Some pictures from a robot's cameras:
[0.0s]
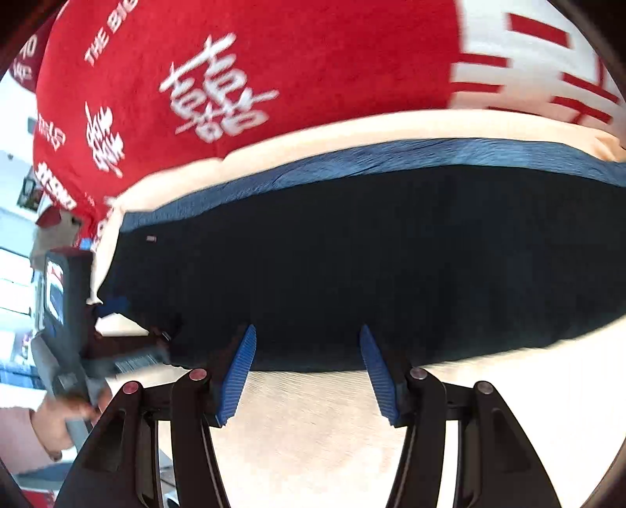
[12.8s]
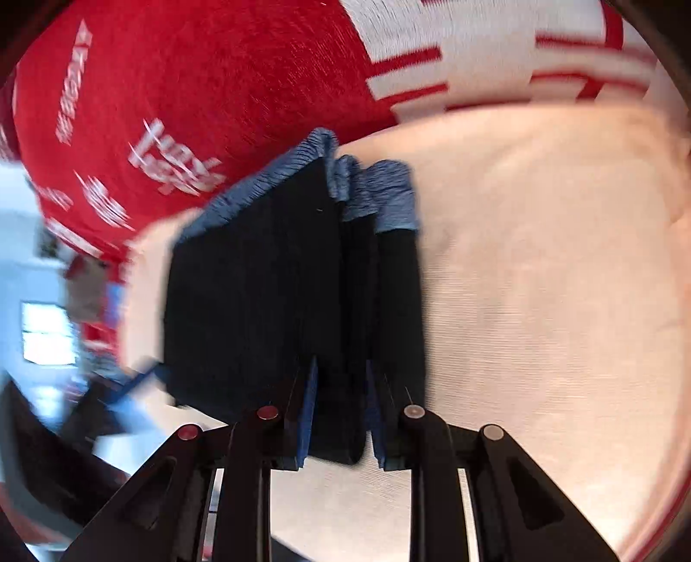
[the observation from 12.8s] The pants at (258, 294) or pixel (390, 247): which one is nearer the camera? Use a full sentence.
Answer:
Measured from the camera, the closer of the pants at (258, 294) and pixel (390, 247) is pixel (390, 247).
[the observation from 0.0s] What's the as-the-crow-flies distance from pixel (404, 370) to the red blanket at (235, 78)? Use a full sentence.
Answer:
The distance from pixel (404, 370) to the red blanket at (235, 78) is 32.8 centimeters.
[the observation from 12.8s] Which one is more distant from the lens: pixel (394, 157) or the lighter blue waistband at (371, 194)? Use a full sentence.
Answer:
Of pixel (394, 157) and the lighter blue waistband at (371, 194), the more remote from the camera is pixel (394, 157).
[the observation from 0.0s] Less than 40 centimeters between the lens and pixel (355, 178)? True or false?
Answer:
true
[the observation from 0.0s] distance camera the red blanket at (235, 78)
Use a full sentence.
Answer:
Relative to the camera, the red blanket at (235, 78) sits at a depth of 22.1 centimeters.
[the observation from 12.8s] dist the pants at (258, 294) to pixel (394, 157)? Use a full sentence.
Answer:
Going straight from the pants at (258, 294) to pixel (394, 157) covers 15.1 centimeters.
